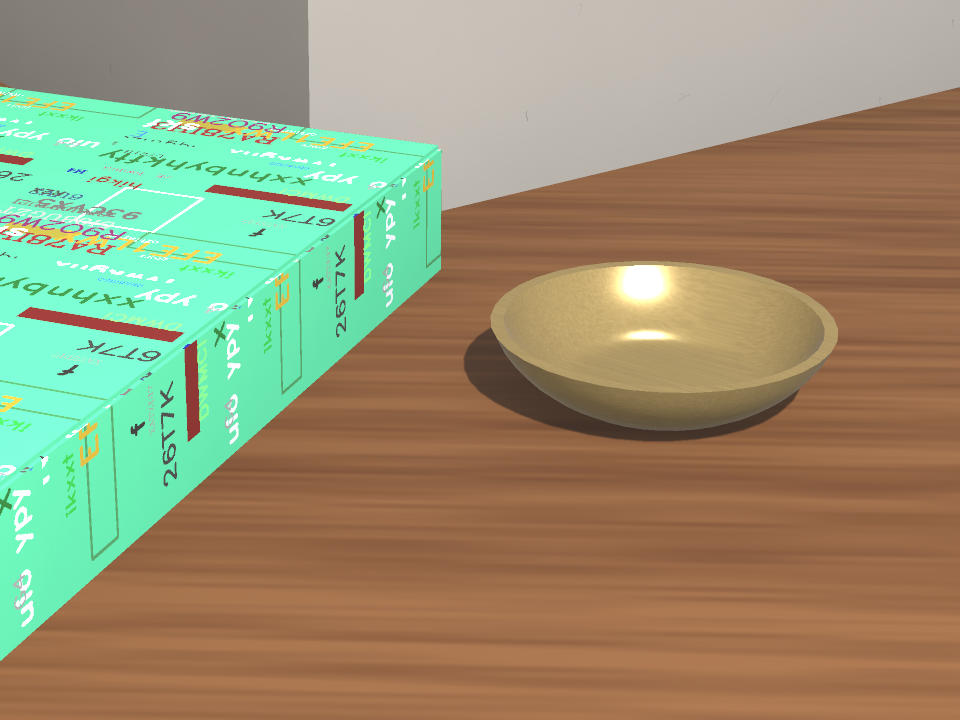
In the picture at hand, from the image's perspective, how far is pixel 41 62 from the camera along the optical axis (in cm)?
74.5

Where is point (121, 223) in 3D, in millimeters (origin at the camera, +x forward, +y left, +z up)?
(555, 82, 31)

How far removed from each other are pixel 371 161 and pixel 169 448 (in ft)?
0.43

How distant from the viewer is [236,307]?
511mm

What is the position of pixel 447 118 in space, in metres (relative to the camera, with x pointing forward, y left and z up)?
(0.656, 0.009, 0.065)

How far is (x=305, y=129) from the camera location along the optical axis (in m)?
0.62

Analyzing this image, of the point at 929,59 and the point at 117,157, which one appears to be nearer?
the point at 117,157

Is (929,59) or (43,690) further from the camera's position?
(929,59)

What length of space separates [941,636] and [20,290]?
0.675 feet

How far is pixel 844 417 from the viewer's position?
0.54 m

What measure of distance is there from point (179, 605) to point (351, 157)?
0.570ft

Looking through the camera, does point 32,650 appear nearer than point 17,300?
Yes

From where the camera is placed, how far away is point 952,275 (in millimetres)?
625

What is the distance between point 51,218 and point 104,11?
6.42 inches

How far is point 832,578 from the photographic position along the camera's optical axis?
0.47 meters

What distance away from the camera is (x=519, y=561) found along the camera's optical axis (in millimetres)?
477

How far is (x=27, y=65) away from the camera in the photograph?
753mm
